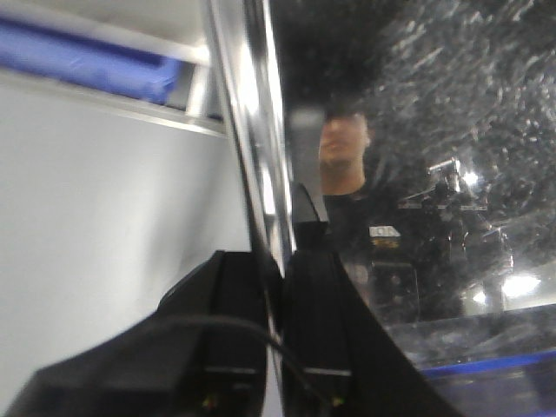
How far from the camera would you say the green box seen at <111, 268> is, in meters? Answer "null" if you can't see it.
null
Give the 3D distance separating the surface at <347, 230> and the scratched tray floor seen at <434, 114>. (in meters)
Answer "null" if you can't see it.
0.049 m
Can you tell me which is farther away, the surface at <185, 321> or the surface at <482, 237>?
the surface at <482, 237>
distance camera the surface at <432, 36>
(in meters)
0.130 m
